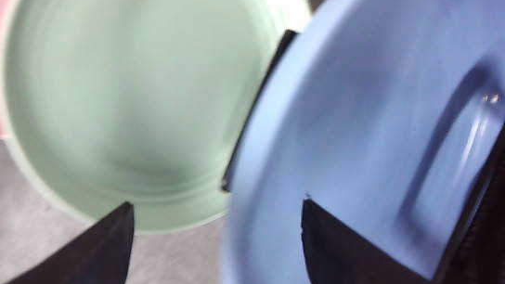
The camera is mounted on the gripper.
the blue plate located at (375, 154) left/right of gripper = right
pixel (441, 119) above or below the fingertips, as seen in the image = above
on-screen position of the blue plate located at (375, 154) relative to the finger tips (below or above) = above
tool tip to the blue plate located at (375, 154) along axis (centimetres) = 7.9
